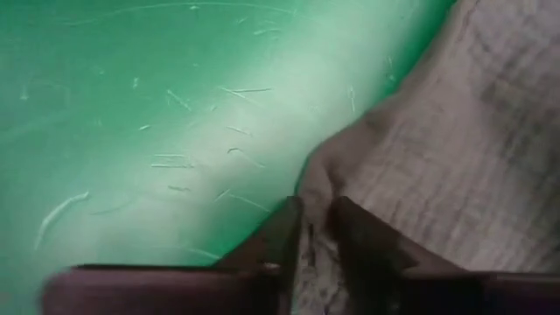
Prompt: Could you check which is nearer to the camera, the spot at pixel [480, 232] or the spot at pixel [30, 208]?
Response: The spot at pixel [30, 208].

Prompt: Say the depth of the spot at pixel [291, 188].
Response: 10.9 centimetres.

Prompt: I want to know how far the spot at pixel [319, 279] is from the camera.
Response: 10.2 centimetres.

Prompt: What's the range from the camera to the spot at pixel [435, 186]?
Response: 11.5 centimetres.

